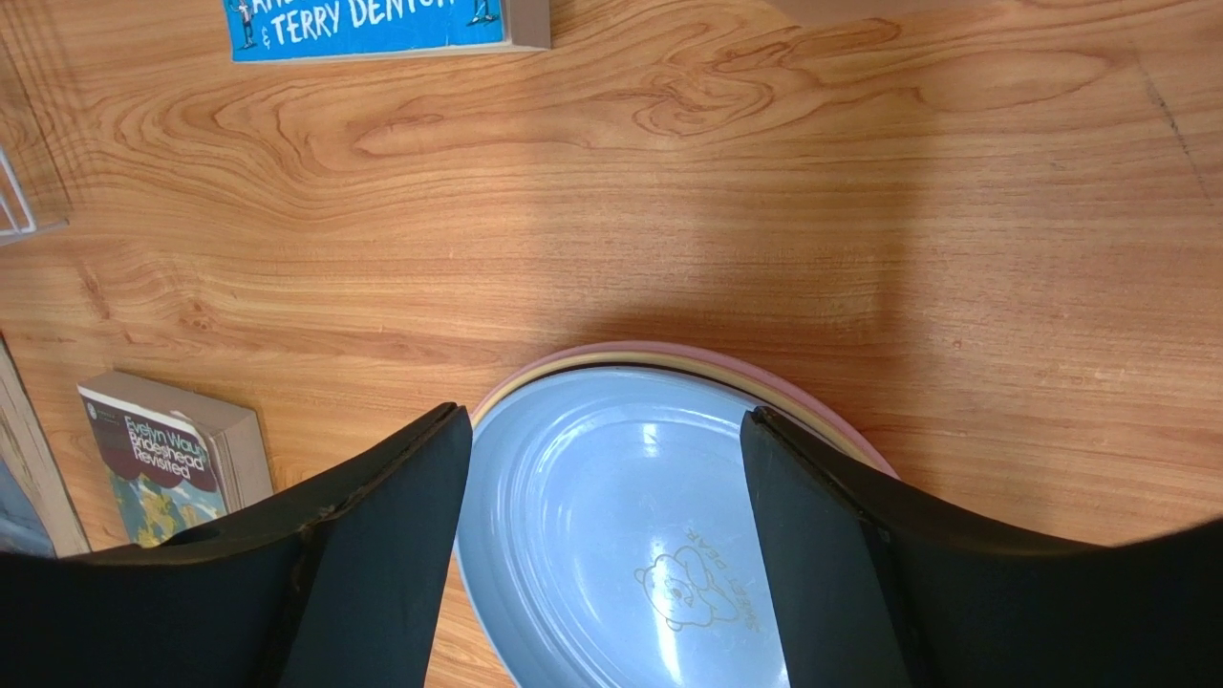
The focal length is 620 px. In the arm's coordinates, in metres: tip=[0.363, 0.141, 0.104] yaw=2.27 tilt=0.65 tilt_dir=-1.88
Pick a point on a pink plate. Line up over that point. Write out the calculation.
Pink plate: at (654, 347)
Where the gripper would land: (675, 334)
Error right in the image ≈ -0.006 m
Error up in the image ≈ -0.004 m
Image right, in the arm's axes = (cos(yaw), sin(yaw)) = (cos(2.27), sin(2.27)) = (-0.644, 0.765)
Image up, in the arm's axes = (-sin(yaw), cos(yaw)) = (-0.765, -0.644)
Move = error right · image right + error up · image up = -0.006 · (-0.644, 0.765) + (-0.004) · (-0.765, -0.644) = (0.007, -0.002) m
Target = tip + move = (0.363, 0.141) + (0.007, -0.002) = (0.370, 0.139) m
Length of the move = √(0.007² + (-0.002)²) = 0.007 m
Lined up before moving (within 0.02 m)? 0.007 < 0.02, so yes
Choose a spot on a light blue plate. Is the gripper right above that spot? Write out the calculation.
Light blue plate: at (618, 502)
Where the gripper would land: (675, 334)
Error right in the image ≈ -0.023 m
Error up in the image ≈ -0.074 m
Image right, in the arm's axes = (cos(yaw), sin(yaw)) = (cos(2.27), sin(2.27)) = (-0.644, 0.765)
Image up, in the arm's axes = (-sin(yaw), cos(yaw)) = (-0.765, -0.644)
Move = error right · image right + error up · image up = -0.023 · (-0.644, 0.765) + (-0.074) · (-0.765, -0.644) = (0.071, 0.030) m
Target = tip + move = (0.363, 0.141) + (0.071, 0.030) = (0.434, 0.171) m
Length of the move = √(0.071² + 0.030²) = 0.077 m
Lined up (within 0.02 m)? 0.077 ≥ 0.02, so no
